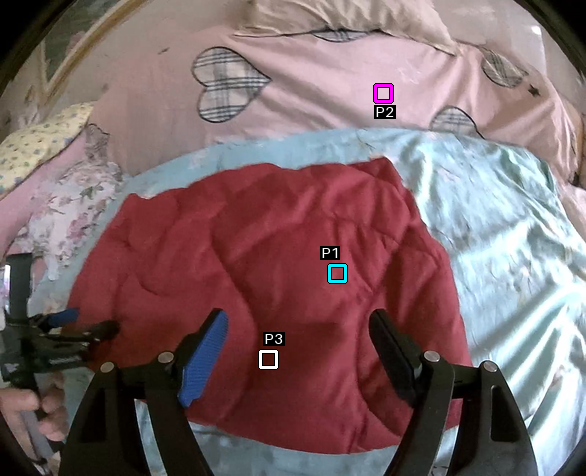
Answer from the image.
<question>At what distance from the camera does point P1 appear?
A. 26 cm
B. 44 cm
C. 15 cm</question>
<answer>C. 15 cm</answer>
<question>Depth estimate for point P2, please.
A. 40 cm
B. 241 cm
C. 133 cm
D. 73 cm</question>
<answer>A. 40 cm</answer>
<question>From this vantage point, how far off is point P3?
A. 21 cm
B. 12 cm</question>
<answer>B. 12 cm</answer>
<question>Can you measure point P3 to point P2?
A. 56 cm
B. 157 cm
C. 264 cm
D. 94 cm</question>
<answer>A. 56 cm</answer>
